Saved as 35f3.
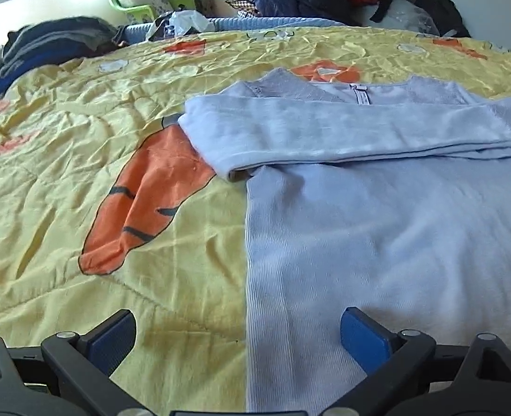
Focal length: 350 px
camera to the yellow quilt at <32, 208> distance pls 0.242m
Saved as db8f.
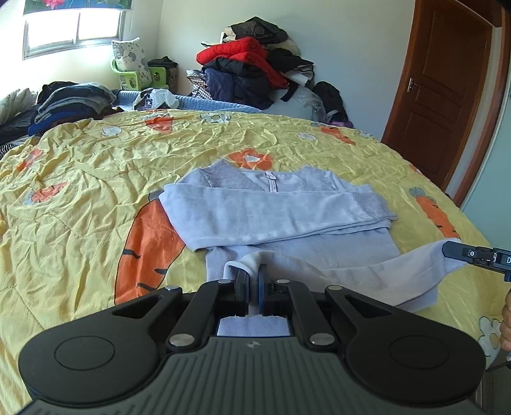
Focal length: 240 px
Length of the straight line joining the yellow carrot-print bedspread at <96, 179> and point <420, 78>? 2.440m
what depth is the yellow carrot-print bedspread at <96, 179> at 0.366m
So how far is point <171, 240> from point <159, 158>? 0.217m
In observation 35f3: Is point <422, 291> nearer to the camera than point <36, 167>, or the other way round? point <422, 291>
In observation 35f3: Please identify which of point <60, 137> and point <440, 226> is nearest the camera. point <440, 226>
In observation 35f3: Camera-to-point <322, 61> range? 0.492m
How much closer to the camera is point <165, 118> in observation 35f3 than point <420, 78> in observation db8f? 1.173m
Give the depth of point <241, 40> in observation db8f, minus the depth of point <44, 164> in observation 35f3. 1.052m
